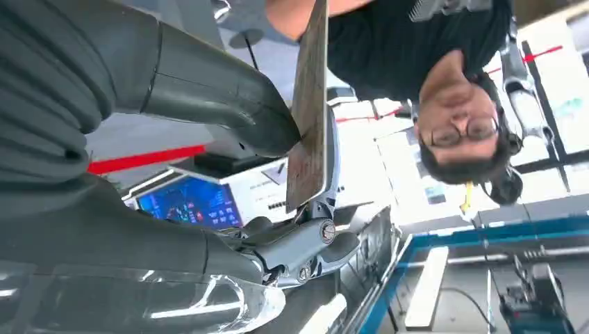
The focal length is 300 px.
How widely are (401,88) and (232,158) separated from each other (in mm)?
720

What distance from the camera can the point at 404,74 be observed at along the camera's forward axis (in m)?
0.748

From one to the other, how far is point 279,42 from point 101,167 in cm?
215.3

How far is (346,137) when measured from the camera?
582.8 cm

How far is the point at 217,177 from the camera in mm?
1120

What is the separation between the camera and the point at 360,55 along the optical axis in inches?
28.12

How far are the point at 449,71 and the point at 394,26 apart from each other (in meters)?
0.174

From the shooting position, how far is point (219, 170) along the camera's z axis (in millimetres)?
1164

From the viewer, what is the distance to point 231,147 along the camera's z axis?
48.50 inches

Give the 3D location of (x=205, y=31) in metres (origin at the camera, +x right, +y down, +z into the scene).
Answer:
(-0.397, -0.614, 1.332)

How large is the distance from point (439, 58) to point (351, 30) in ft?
0.790

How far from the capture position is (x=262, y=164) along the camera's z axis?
1224mm

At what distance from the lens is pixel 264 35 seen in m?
2.620

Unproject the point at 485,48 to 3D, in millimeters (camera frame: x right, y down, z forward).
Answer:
(488, -311, 763)
